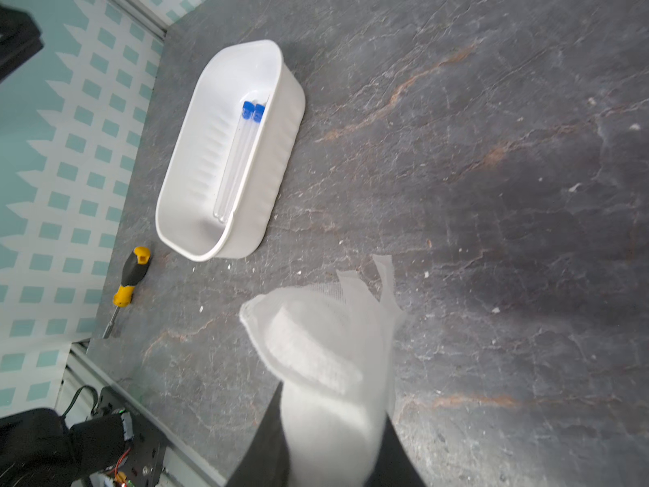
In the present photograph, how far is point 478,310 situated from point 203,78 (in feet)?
1.340

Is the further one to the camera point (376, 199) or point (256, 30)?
point (256, 30)

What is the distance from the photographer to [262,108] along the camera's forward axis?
0.366 metres

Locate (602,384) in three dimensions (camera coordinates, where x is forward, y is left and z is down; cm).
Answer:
(17.0, -16.9, 8.0)

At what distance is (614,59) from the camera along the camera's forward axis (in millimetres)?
190

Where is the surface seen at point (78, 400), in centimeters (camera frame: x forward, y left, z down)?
(52.3, 47.3, 28.0)

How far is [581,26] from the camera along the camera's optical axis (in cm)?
20.4

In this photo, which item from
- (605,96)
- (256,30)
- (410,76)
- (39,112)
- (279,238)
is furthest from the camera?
(39,112)

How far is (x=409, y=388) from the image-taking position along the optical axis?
0.740 ft

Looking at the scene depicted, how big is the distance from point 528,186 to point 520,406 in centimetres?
14.6

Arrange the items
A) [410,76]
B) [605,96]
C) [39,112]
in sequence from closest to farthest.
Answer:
[605,96] < [410,76] < [39,112]

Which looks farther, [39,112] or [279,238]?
[39,112]

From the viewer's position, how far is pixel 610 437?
16.5 cm

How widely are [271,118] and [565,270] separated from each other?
11.13 inches

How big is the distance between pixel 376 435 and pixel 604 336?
194mm

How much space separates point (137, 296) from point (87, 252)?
0.810ft

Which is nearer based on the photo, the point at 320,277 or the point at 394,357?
the point at 394,357

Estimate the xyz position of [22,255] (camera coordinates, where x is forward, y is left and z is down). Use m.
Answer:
(0.524, 0.590, 0.021)

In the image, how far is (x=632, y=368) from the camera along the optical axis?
6.46 inches

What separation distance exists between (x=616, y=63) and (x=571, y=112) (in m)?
0.038

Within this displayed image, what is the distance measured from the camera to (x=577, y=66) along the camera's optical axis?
0.660ft

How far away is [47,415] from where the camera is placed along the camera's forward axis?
1.119ft

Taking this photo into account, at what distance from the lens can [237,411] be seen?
1.038ft
